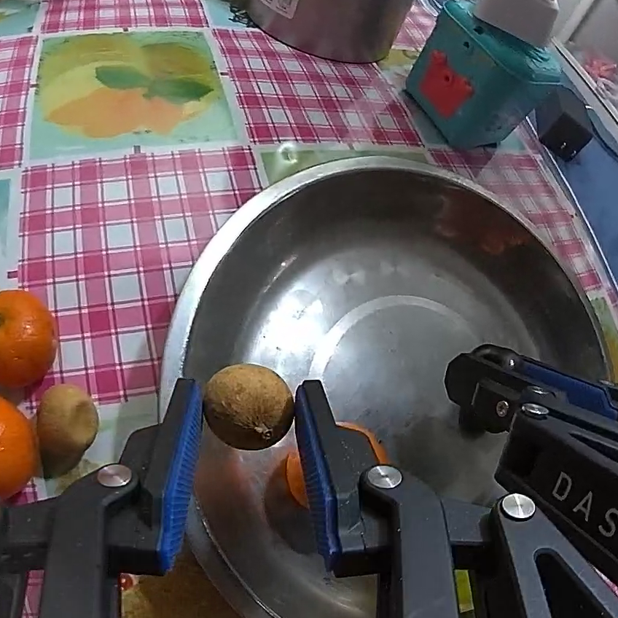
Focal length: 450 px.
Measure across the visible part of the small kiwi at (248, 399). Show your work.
Physical span ≈ 2.5 cm
Endpoints: (248, 364), (248, 450)
Span in pixels = 450 - 364 = 86 px
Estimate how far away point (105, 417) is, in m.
0.165
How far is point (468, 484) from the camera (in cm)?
17.7
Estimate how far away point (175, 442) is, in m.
0.089
